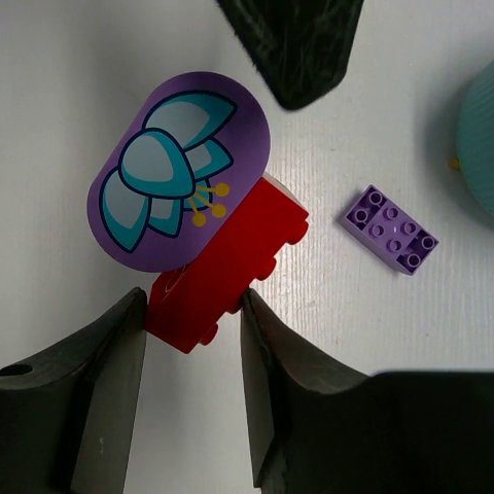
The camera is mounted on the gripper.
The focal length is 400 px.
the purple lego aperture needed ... 3.4 centimeters.
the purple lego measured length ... 6.0 centimeters.
